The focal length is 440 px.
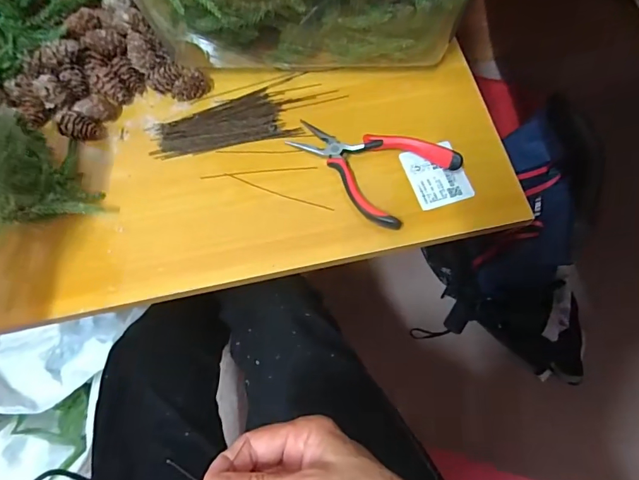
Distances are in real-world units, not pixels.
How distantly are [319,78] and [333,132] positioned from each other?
2.47 inches

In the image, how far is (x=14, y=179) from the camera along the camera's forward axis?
34.6 centimetres

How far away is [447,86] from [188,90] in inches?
9.56

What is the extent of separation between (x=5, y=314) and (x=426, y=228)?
356 mm

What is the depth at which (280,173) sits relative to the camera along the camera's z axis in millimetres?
390

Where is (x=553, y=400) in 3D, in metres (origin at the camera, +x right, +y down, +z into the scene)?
(0.422, 0.289, 0.794)

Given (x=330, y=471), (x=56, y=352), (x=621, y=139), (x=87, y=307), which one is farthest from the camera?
(x=621, y=139)

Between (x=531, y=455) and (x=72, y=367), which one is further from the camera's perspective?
(x=531, y=455)

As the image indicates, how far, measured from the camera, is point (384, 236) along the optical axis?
36.7cm

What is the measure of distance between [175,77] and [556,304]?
763 millimetres

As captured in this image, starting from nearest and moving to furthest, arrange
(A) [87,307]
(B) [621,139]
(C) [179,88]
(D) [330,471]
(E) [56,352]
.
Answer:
(D) [330,471] < (A) [87,307] < (C) [179,88] < (E) [56,352] < (B) [621,139]

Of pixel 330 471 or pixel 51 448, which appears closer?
pixel 330 471

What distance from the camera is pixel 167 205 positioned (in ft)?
1.250

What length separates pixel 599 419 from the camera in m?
0.813

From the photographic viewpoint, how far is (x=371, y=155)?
0.398 metres

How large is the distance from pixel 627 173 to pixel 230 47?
0.730 m

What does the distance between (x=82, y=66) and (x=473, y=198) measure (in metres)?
0.375

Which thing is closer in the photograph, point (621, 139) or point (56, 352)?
point (56, 352)

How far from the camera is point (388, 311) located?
2.818 ft

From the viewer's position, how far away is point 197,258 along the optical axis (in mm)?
368

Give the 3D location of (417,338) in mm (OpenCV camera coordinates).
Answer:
(188, 188, 841)

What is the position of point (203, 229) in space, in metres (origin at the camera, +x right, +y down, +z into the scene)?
(-0.100, -0.009, 0.376)

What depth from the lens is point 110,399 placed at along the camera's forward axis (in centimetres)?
42.8
